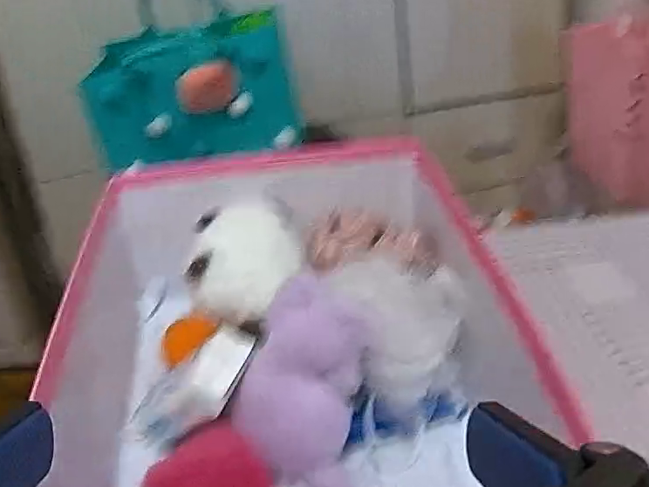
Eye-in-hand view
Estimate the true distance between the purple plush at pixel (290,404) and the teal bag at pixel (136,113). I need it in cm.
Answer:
68.5 cm
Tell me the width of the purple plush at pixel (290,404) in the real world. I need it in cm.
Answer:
5.8 cm
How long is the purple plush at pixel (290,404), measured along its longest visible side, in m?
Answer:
0.105 m
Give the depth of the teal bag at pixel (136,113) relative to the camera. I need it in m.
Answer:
0.906 m
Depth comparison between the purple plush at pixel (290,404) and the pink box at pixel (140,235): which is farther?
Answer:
the pink box
